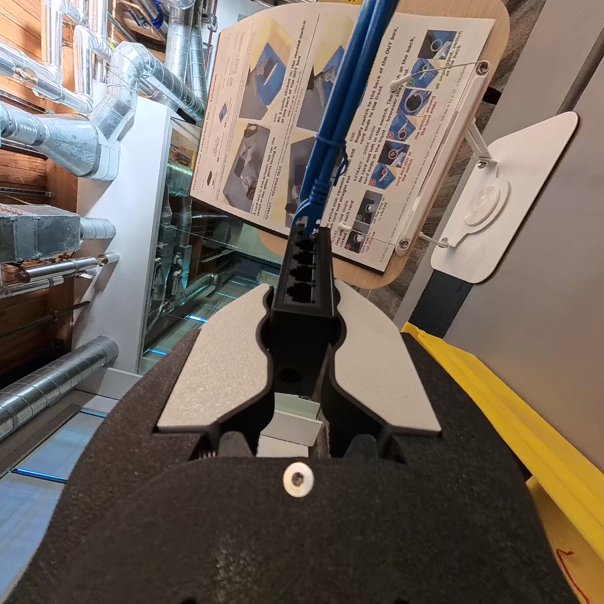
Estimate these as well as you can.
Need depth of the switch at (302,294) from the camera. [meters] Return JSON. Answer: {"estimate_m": 0.11}
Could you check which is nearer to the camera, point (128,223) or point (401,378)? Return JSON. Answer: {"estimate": "point (401,378)"}
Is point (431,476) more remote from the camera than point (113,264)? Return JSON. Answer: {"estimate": false}
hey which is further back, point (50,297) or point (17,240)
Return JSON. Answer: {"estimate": "point (50,297)"}
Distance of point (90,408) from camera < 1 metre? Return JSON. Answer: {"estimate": false}
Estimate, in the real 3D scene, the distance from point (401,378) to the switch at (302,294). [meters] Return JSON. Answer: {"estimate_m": 0.05}
